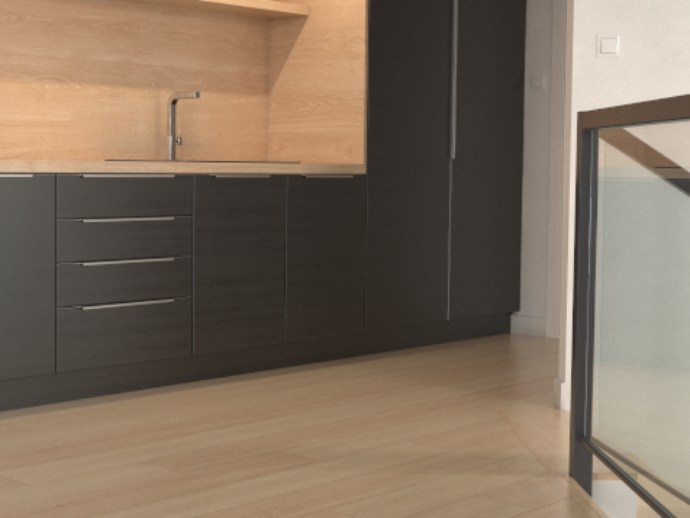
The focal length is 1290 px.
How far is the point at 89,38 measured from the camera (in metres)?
5.19

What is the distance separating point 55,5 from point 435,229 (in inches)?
79.4

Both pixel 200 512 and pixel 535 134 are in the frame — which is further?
pixel 535 134

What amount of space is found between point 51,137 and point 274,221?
946 mm

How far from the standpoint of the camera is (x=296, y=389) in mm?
4851

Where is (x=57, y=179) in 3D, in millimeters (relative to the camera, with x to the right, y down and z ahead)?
(-988, -274, 4405)

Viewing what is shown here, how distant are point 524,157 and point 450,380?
178cm

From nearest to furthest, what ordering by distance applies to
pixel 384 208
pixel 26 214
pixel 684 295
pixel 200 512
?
pixel 684 295, pixel 200 512, pixel 26 214, pixel 384 208

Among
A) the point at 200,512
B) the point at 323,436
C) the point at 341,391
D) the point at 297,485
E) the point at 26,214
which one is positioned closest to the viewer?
the point at 200,512

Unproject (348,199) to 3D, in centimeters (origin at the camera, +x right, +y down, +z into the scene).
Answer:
(2, -26, 552)

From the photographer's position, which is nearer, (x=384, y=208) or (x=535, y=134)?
(x=384, y=208)

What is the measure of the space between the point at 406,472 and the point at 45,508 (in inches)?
39.3

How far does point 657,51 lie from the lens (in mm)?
4443

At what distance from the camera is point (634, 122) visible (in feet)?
9.70

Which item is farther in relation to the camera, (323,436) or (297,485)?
(323,436)

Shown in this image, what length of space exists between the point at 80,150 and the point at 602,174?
2548mm

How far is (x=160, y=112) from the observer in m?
5.48

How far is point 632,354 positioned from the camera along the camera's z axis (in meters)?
3.04

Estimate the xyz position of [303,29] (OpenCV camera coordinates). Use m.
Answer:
(-0.19, -1.03, 5.78)

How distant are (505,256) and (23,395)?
110 inches

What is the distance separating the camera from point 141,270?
470 centimetres

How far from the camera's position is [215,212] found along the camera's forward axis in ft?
16.3

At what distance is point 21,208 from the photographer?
14.1ft
